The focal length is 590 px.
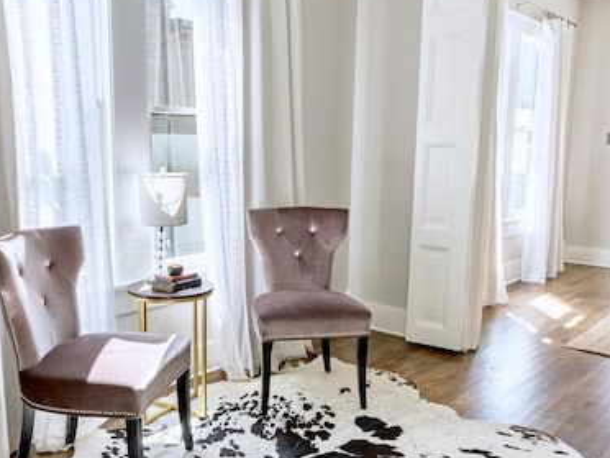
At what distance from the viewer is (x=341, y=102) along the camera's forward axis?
4.25m

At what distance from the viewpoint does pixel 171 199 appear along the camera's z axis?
9.09 feet

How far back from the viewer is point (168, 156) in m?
3.22

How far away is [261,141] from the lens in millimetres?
3434

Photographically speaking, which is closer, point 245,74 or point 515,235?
point 245,74

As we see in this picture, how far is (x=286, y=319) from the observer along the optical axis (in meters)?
2.87

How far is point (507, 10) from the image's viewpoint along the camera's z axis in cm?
526

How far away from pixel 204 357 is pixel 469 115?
215cm

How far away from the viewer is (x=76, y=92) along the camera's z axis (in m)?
2.53

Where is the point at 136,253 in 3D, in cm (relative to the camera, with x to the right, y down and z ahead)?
(-88, 13, 310)

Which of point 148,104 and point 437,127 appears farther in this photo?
point 437,127

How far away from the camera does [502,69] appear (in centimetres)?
517

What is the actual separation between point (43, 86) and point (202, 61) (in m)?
0.92

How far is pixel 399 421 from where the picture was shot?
285 cm

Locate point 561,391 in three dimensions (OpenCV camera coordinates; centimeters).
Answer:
(143, 91, 330)

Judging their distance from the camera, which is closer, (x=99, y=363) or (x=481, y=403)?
(x=99, y=363)

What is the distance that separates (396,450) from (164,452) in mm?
996

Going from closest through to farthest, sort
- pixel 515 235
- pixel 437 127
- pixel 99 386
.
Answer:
pixel 99 386, pixel 437 127, pixel 515 235

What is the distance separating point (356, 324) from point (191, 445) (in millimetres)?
967

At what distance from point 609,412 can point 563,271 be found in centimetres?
373

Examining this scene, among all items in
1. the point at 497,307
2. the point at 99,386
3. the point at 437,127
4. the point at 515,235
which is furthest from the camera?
the point at 515,235

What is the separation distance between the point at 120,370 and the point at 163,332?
1.10m

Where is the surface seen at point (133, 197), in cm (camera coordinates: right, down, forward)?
(-88, -16, 304)
